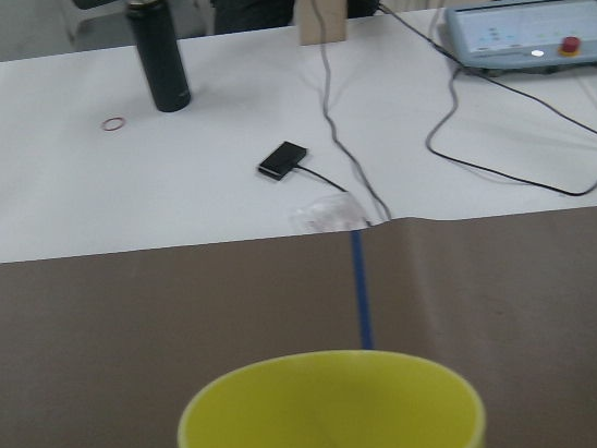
The dark bottle at (159, 40) is less than 170 centimetres from camera, true? Write 1 for yes and 0 for no.
1

What's the as-the-crow-flies distance from the surface at (516, 293) to the dark bottle at (159, 40)? (Unit: centimetres) Leave out the unit.
65.7

Which has more distance from the camera: the surface at (2, 178) or the surface at (516, 293)?
surface at (2, 178)

Verify: the surface at (214, 323) has smaller depth from the camera than the surface at (95, 126). Write 1 for yes and 0 for no.
1

From where this photo was taken, how far away is the surface at (122, 100)? (Unit: centimetres) Leave out the unit.
92.6

Determine whether the surface at (362, 180) is positioned at a distance of less than 40 centimetres from the camera. Write 1 for yes and 0 for no.
0

In the actual world, the surface at (122, 100) is how far from the surface at (77, 278)? (Unit: centimetres) Leave out the unit.
49.3

